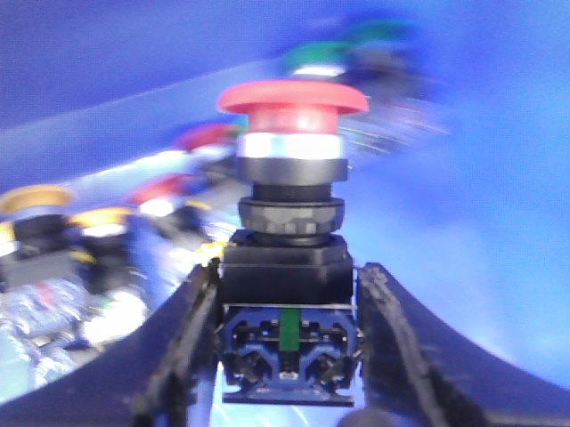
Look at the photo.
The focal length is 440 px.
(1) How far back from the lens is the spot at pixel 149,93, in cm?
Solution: ~31.3 centimeters
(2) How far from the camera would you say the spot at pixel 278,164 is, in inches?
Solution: ~4.0 inches
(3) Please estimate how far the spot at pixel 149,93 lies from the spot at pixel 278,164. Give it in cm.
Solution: ~24.0 centimeters
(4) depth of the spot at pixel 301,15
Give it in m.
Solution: ~0.286 meters
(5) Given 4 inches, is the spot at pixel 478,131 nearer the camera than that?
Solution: nope
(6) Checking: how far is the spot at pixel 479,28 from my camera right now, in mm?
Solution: ~189 millimeters
